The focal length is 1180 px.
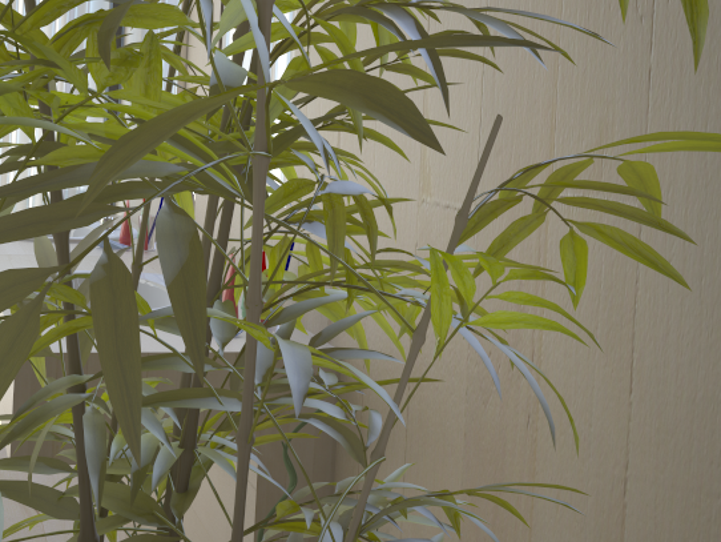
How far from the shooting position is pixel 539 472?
1.37 metres

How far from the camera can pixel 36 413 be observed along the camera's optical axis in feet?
2.27

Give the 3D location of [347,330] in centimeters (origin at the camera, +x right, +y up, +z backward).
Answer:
(-1, -5, -96)

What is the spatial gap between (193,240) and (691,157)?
0.73m

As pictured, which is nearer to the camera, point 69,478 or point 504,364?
point 69,478

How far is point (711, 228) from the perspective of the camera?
1077mm

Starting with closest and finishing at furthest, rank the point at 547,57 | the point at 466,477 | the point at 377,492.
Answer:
1. the point at 377,492
2. the point at 547,57
3. the point at 466,477

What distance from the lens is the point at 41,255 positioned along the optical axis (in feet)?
3.31

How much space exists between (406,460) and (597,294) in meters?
0.57

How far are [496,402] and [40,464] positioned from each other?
723 millimetres

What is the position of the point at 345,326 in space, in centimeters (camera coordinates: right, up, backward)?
(-1, -4, -89)

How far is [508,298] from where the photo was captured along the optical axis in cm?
62

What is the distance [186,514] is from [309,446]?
0.58 meters

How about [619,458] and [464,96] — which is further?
[464,96]

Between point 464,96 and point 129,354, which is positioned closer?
point 129,354

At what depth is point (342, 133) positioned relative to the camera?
2.00m

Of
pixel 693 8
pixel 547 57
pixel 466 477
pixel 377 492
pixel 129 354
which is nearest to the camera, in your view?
pixel 129 354

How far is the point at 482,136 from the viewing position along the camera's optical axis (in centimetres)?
150

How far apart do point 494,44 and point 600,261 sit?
2.78 ft

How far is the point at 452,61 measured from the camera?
1583 mm

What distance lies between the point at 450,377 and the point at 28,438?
802mm

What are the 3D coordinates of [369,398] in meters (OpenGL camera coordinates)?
(0.01, -0.20, -1.87)

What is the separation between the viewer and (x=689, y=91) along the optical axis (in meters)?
1.10
